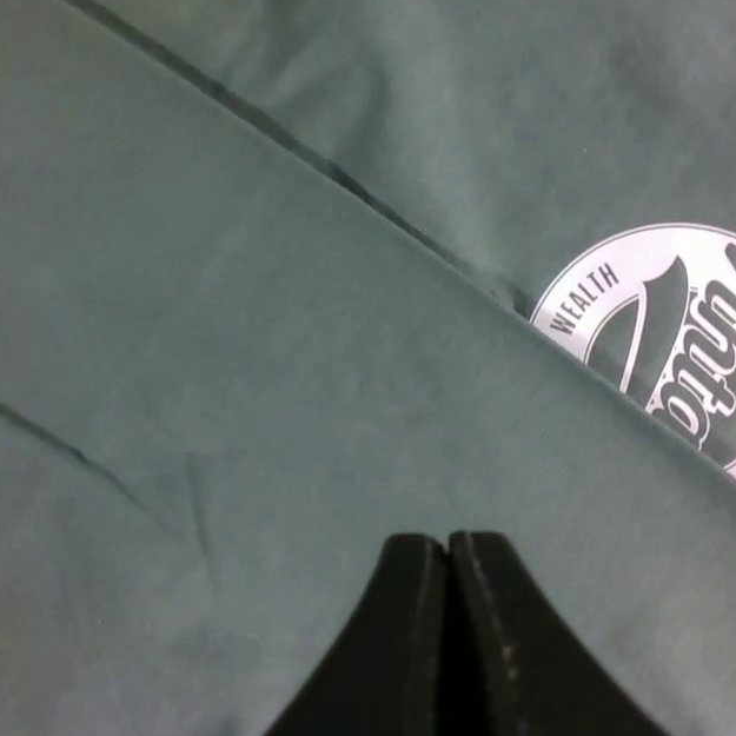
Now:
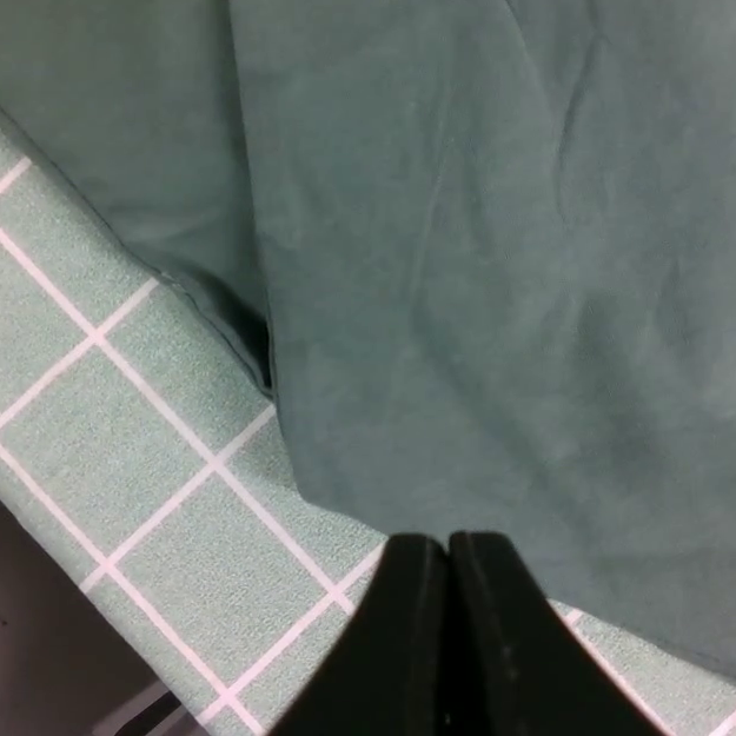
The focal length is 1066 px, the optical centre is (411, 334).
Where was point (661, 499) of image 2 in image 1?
hidden
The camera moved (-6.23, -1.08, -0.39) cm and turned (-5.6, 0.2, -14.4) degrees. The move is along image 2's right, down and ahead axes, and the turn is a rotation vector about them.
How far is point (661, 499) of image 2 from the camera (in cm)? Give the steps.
Match in image 1: hidden, so can't triangulate
Depth ≈ 28.3 cm
